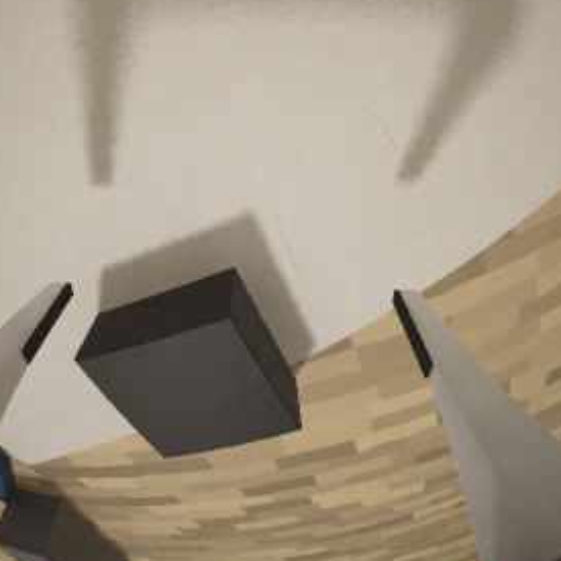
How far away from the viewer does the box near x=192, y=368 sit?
0.143m
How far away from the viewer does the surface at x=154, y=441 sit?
0.168m
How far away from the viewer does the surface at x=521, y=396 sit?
0.228m
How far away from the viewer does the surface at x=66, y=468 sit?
0.244m
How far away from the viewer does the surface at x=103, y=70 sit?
0.115m
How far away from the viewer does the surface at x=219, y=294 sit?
0.144m
